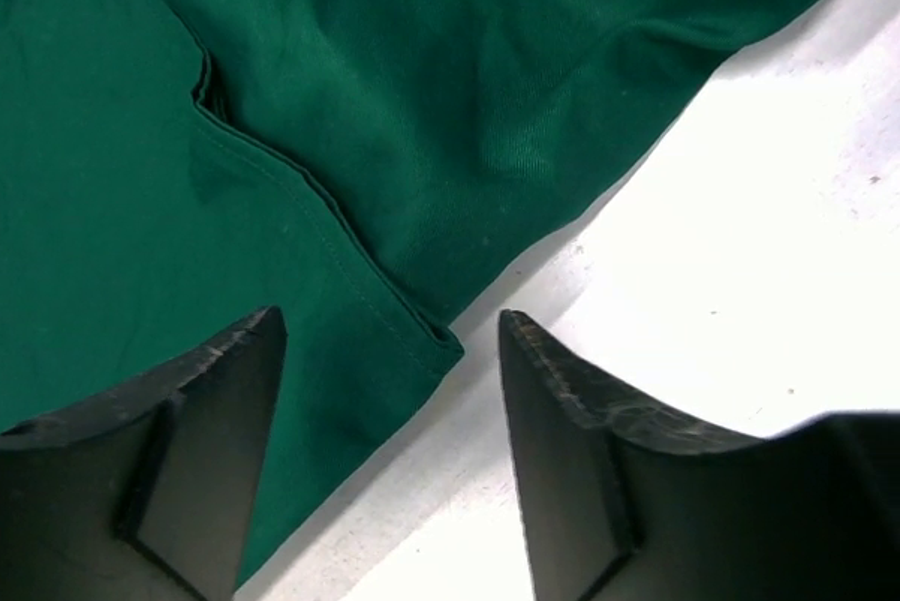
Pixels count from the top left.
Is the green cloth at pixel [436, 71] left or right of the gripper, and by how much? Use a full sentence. The sideways correction needed to align the end effector with the green cloth at pixel [436, 71] is 0.5 inches right.
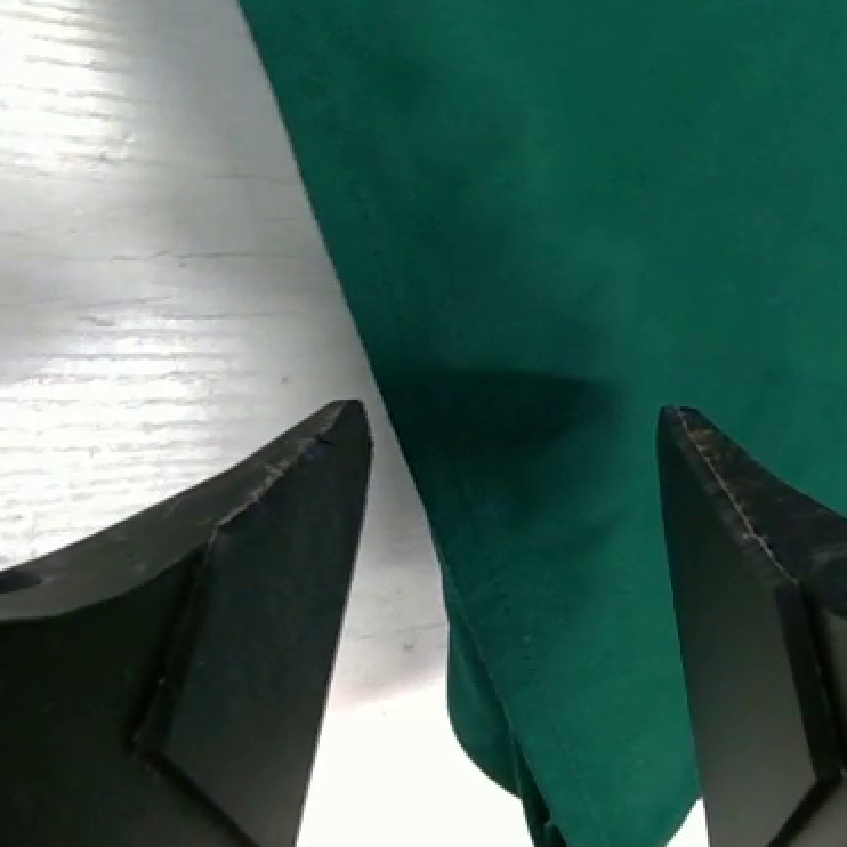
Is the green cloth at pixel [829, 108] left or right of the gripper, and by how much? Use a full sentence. The sideways correction needed to align the end effector with the green cloth at pixel [829, 108] is 2.8 inches right.
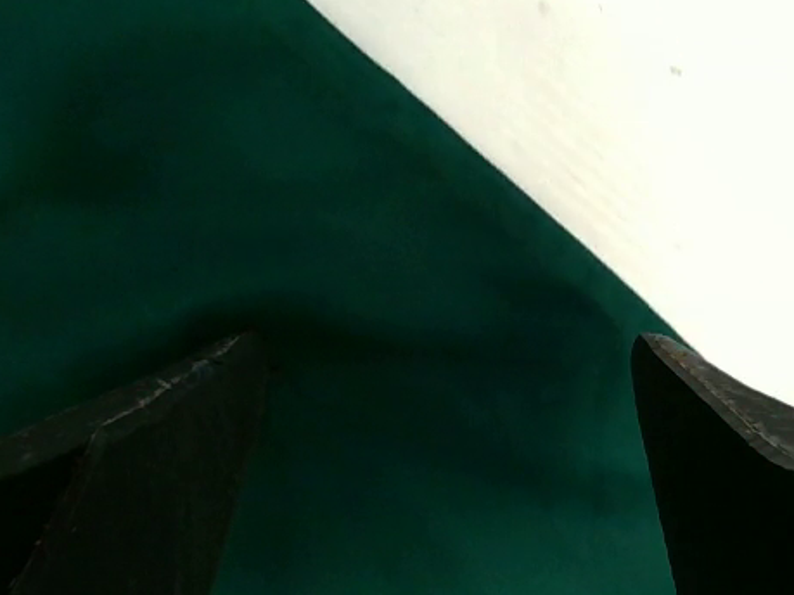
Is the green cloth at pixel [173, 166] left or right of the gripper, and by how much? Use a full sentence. The sideways correction needed to align the end effector with the green cloth at pixel [173, 166] is 2.3 inches left.
